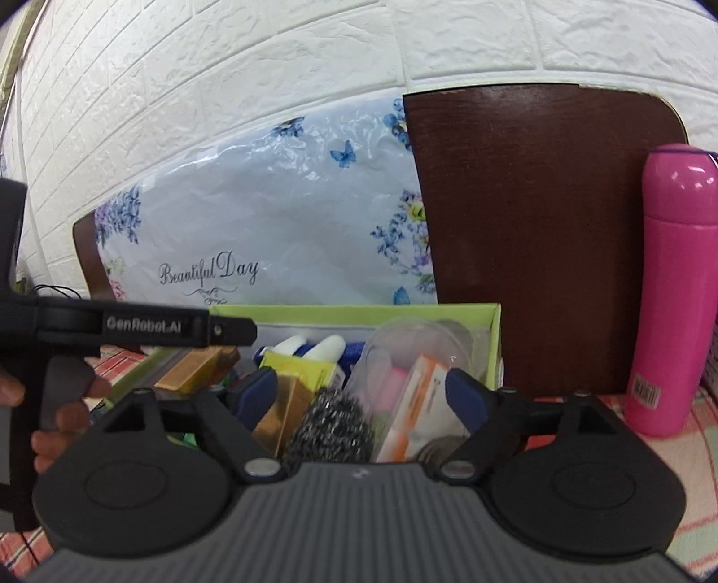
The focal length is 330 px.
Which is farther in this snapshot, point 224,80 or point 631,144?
point 224,80

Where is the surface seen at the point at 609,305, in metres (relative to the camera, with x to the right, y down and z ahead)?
(0.183, 0.010, 0.197)

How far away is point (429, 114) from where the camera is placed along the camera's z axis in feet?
0.64

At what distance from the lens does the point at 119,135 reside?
0.33m

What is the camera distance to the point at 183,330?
0.447 feet

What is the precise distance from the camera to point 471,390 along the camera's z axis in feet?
0.35

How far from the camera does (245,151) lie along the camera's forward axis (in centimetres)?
25.1

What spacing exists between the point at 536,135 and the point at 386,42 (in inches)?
5.09

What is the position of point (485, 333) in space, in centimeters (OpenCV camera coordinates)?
(8.7, 2.9, 22.1)

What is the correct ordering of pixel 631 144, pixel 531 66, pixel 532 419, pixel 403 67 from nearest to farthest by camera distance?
1. pixel 532 419
2. pixel 631 144
3. pixel 531 66
4. pixel 403 67

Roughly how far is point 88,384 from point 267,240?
188 mm

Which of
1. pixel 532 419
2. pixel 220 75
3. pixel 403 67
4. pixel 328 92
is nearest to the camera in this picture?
pixel 532 419

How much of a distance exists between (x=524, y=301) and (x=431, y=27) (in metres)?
0.21

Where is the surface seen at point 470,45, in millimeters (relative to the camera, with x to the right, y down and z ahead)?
(77, -175, 180)

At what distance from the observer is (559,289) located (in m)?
0.21

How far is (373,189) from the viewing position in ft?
0.75

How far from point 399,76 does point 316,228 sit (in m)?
0.14

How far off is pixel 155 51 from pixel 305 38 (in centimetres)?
21.3

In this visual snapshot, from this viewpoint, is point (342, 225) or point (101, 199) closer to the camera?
point (342, 225)

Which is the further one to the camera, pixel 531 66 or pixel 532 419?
pixel 531 66

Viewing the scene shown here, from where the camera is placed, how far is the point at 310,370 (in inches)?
8.73

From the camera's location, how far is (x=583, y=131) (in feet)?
0.53

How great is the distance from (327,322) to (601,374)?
9.29 inches
